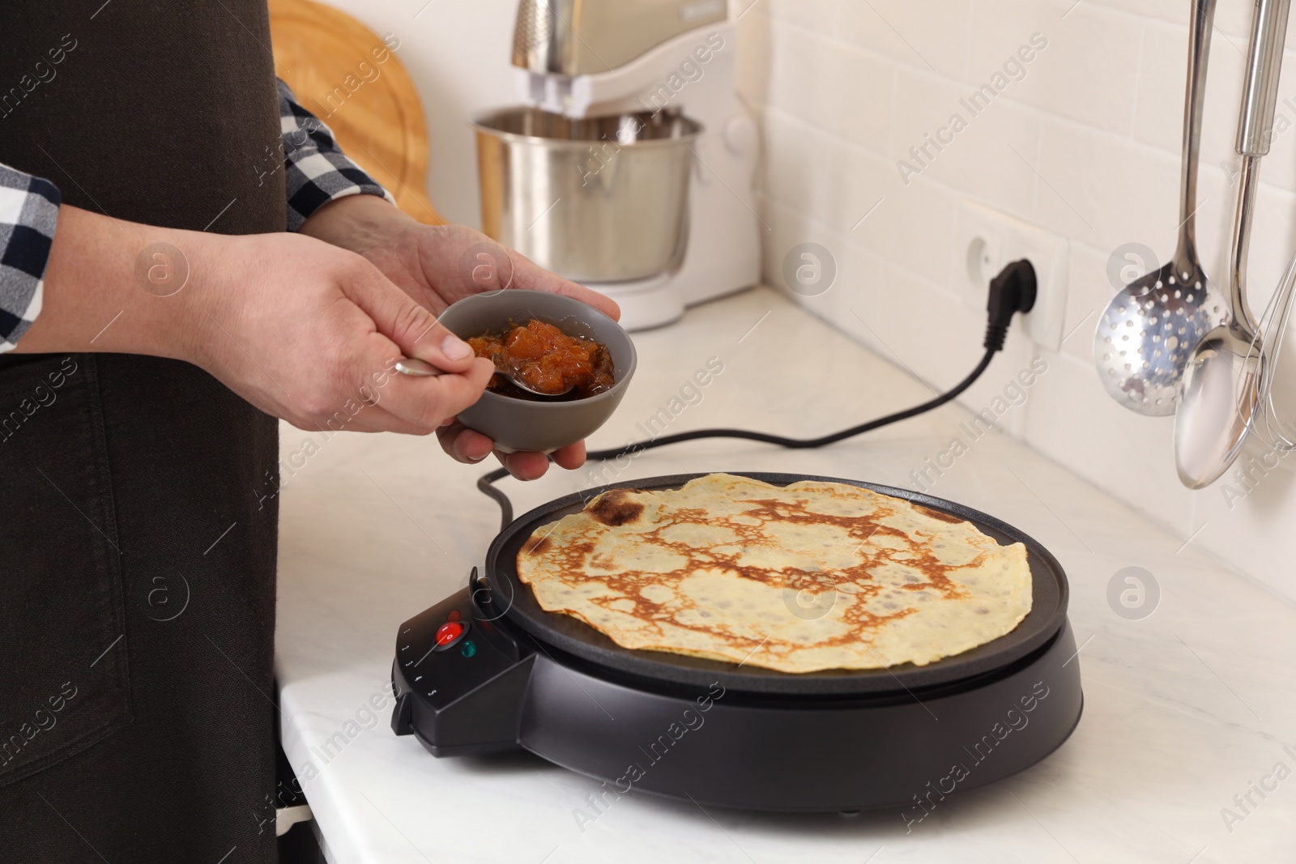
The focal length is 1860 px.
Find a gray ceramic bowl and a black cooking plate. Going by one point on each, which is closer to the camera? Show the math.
Gray ceramic bowl: pixel (539, 414), depth: about 104.3 cm
Black cooking plate: pixel (774, 679), depth: about 90.4 cm
Comparison: 90.4 < 104.3
Closer to the camera: black cooking plate
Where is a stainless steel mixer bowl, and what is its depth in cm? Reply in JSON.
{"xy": [589, 190], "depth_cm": 160.5}
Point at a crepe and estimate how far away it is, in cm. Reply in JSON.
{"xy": [778, 576], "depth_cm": 101.0}
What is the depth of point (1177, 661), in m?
1.095
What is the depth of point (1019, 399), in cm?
142.4
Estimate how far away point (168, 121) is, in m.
0.995
